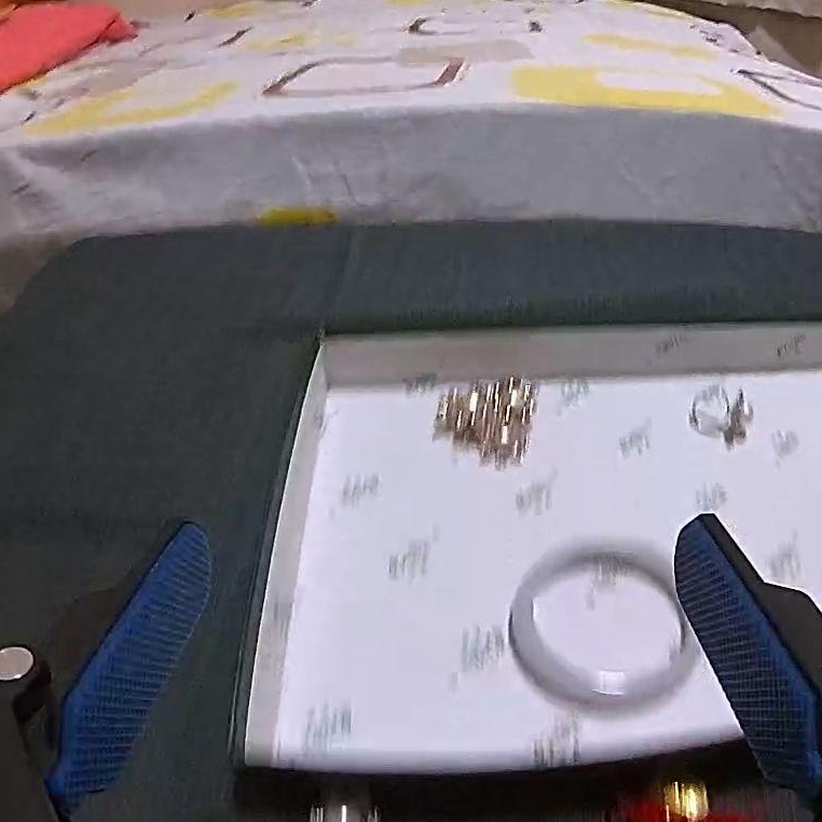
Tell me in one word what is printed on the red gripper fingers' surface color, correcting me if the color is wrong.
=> Blue
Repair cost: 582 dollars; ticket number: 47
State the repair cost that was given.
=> The repair cost is 582 dollars.
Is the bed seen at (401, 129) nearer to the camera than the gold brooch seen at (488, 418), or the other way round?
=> gold brooch
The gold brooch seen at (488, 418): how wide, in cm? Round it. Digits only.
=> 5
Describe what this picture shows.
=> A gripper with blue textured fingers is held over a white tray containing a pale ring-shaped bangle and some shiny jewelry-like pieces, with a patterned cloth behind it.
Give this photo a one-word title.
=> Jewelry
